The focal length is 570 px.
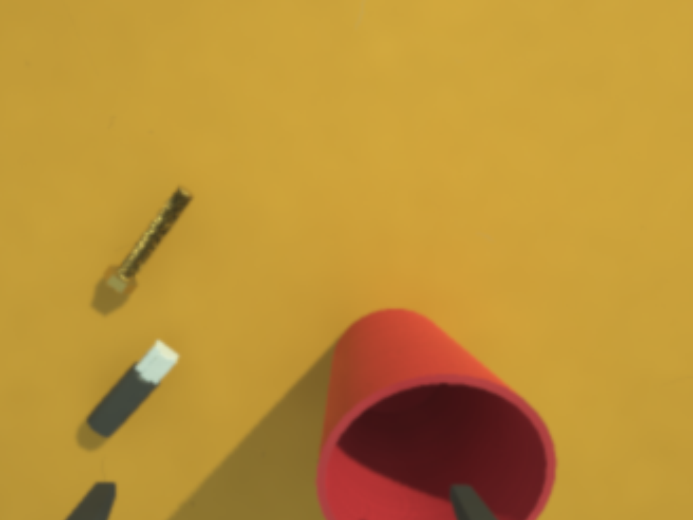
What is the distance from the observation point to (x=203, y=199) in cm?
23.4

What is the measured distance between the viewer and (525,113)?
0.782 feet

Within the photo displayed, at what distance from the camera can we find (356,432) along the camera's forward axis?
0.241 meters

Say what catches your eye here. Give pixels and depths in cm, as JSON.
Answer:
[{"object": "bolt", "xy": [146, 244], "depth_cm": 22.7}, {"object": "plug", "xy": [132, 390], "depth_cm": 23.9}, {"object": "cup", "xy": [423, 444], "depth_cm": 24.4}]

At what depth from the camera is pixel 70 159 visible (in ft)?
0.732

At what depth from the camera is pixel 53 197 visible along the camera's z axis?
226 millimetres

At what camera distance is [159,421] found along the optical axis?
260 mm

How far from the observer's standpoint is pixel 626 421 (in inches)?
11.18
